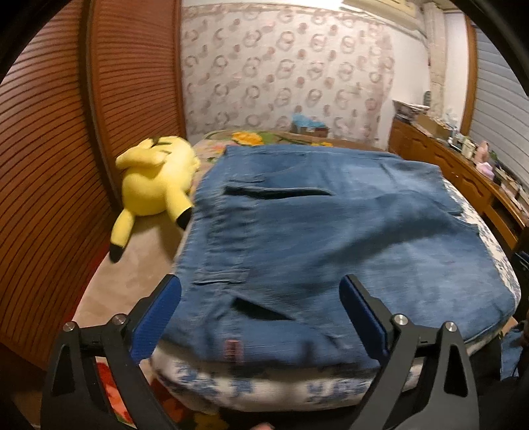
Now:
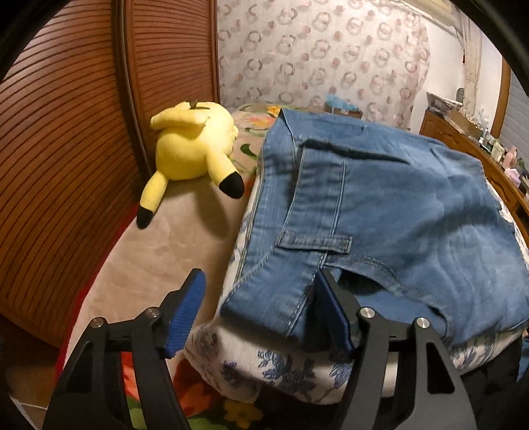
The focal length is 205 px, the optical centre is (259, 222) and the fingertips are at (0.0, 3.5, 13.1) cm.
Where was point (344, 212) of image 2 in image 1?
[251, 250]
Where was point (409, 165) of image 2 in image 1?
[326, 195]
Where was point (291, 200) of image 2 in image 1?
[209, 242]
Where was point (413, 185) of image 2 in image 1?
[325, 216]
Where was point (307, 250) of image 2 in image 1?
[214, 283]
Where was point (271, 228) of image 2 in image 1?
[192, 268]
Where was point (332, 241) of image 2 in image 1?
[231, 274]
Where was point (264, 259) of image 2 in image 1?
[184, 294]
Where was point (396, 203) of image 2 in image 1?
[304, 236]
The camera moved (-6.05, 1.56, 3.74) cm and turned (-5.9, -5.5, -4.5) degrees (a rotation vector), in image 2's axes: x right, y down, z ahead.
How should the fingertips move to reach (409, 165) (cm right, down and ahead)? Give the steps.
In image 1: (326, 195)
Lens distortion: too large to triangulate
Estimated depth ≈ 16.4 cm
Right of the camera ≈ 15.4 cm
Down from the camera ≈ -5.9 cm
Offset = (right, down, depth) − fingertips = (15.4, -5.9, 16.4) − (0.0, 3.5, 13.1) = (15.4, -9.4, 3.3) cm
Would closing now pinch that exact spot? no
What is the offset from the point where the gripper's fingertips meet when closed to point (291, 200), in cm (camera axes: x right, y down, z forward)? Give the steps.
In image 1: (209, 242)
Lens distortion: small
Corrected for the turn = (209, 242) rotated by (5.9, 5.5, 4.5) degrees = (229, 218)
Shift in x = 229 − 291 = -62 px
Pixels from centre = 229 − 259 = -30 px
Depth = (focal length × move right − pixels from centre × move ahead) / shift = (205 × (-6.05) − (-30) × 3.74) / (-62) = (-1240.25 − (-112.2)) / (-62) = -1128.05 / (-62) = 18.2 cm
Right of the camera = (x − centre x) × depth / focal length = (291 − 259) × 18.2 / 205 = 2.8 cm
Down from the camera = (y − centre y) × depth / focal length = (200 − 222) × 18.2 / 205 = -2.0 cm
Offset = (right, down, depth) − fingertips = (2.8, -2.0, 18.2) − (0.0, 3.5, 13.1) = (2.8, -5.5, 5.1) cm
Would closing now pinch that exact spot? no
